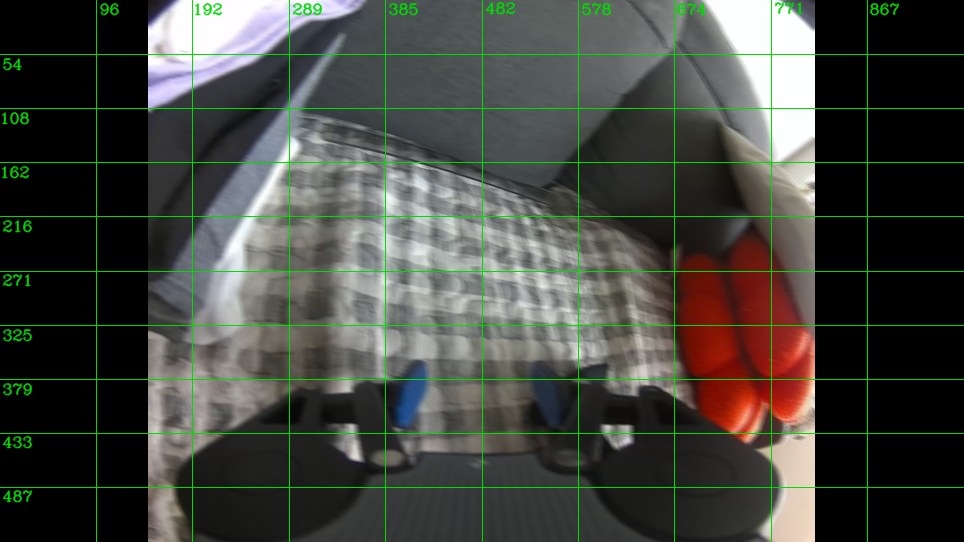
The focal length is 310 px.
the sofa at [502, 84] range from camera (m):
0.231
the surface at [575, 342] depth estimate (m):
0.285
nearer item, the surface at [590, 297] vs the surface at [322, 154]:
surface at [322, 154]
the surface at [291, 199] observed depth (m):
0.189
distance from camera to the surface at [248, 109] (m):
0.070
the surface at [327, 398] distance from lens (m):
0.088
